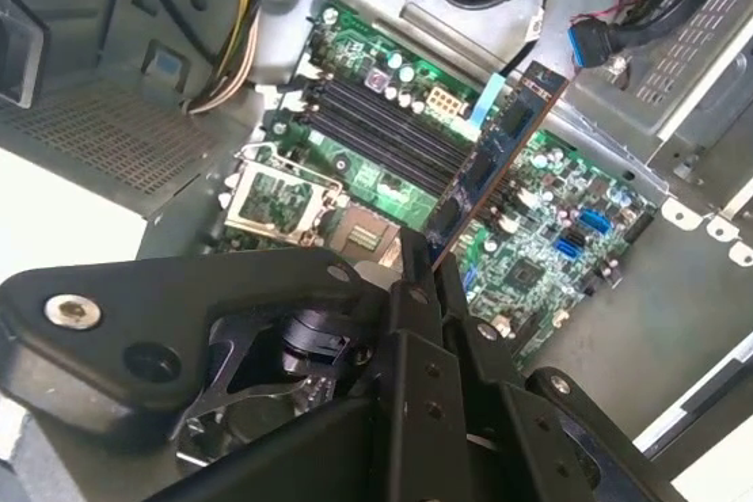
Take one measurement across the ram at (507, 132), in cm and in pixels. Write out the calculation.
Physical span ≈ 5.4 cm
Endpoints: (429, 241), (552, 70)
Apparent span = √((552 - 429)² + (241 - 70)²) = 211 px
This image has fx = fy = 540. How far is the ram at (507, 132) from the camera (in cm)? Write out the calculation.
Distance from the camera = focal length · physical span / apparent span = 540 · 5.4 / 211 = 13.8 cm
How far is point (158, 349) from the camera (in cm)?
7.3
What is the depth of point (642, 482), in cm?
9.2
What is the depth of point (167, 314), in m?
0.079
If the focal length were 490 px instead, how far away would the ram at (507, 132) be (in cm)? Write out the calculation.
Distance from the camera = focal length · physical span / apparent span = 490 · 5.4 / 211 = 12.5 cm
